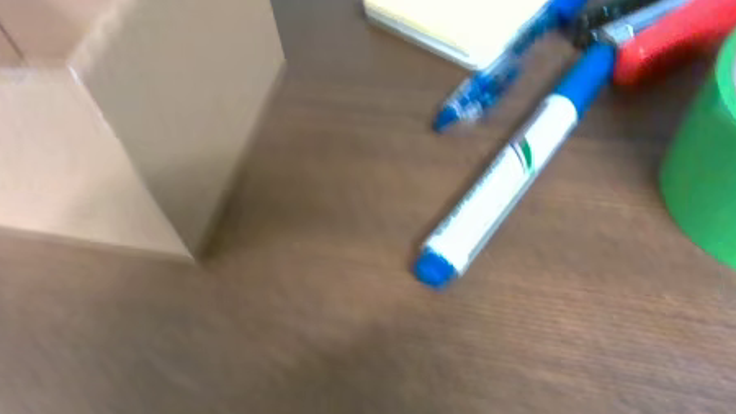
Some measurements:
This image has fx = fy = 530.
Operator: What's the minimum gripper opening that fits around the marker at (457, 241)?
Robot: roughly 0.7 inches
Operator: Say which is more distant from the camera: the marker at (457, 241) or the box at (35, 105).
Robot: the marker
Operator: I'd like to know the distance between the box at (35, 105) and the marker at (457, 241).
Robot: roughly 6.1 inches
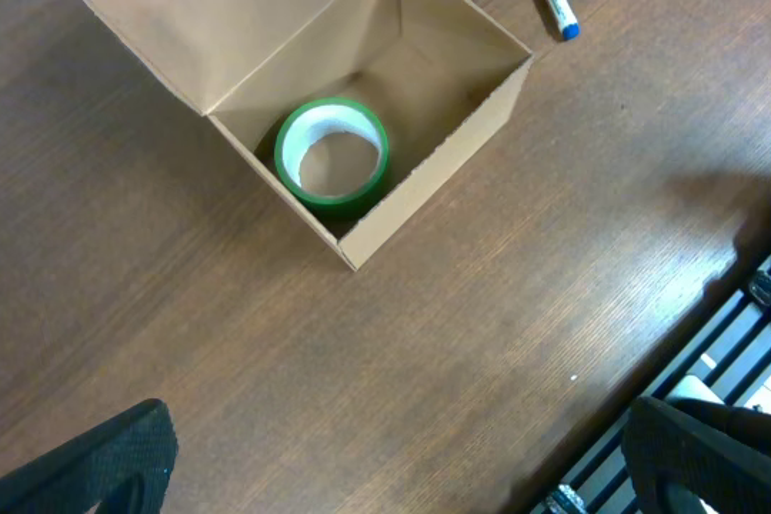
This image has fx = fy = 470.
Operator: What's the minimum gripper opening that fits around the green tape roll?
Robot: roughly 3.5 inches
Operator: Say which is more distant from the camera: the box or the green tape roll.
Robot: the green tape roll
Operator: I'd like to know the distance between the green tape roll at (329, 116) and the marker at (567, 22).
Robot: roughly 9.2 inches
